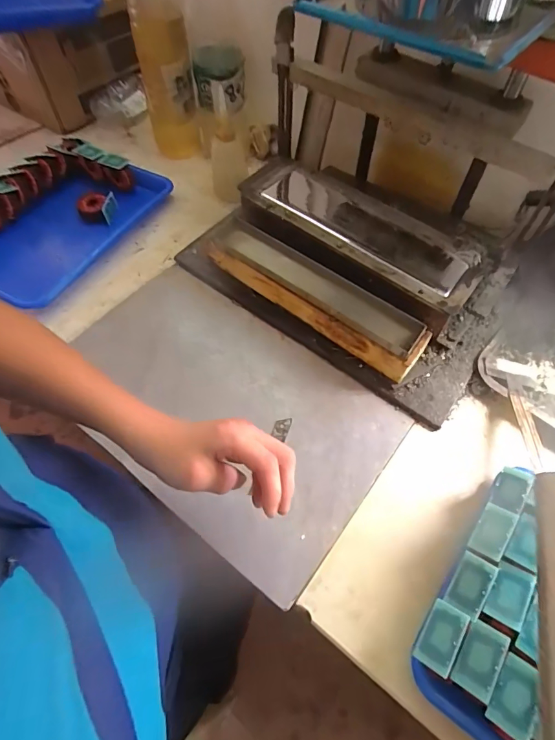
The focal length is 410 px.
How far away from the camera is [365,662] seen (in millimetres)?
370

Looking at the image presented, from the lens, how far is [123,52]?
81.3 centimetres

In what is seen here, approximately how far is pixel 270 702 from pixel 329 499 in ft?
2.524

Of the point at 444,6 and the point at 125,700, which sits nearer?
the point at 125,700

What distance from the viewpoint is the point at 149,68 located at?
0.676 meters

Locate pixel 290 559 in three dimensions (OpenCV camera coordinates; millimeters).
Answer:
(14, 191, 414)

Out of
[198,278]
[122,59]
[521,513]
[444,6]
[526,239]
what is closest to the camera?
[444,6]

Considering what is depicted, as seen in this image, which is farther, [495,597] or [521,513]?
[521,513]

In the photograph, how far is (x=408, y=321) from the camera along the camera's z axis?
0.492 m

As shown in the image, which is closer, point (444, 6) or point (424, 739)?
point (444, 6)

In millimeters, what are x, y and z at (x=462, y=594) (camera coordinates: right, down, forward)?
(165, 198, 354)

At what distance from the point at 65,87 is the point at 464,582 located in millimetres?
1036

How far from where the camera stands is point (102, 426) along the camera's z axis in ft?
1.220

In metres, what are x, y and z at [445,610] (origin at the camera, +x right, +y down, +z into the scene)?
(0.147, 0.209, 0.349)

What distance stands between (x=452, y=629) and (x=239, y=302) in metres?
0.455

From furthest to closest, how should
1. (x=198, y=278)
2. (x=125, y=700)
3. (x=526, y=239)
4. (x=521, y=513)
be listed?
(x=198, y=278)
(x=526, y=239)
(x=521, y=513)
(x=125, y=700)

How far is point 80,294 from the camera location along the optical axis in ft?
2.019

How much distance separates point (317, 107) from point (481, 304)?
365mm

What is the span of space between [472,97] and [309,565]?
56.3 centimetres

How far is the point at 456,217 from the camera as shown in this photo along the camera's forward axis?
60.1cm

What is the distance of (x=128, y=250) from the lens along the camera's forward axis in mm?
663

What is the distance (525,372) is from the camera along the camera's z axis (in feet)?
1.699

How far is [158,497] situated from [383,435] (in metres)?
0.265
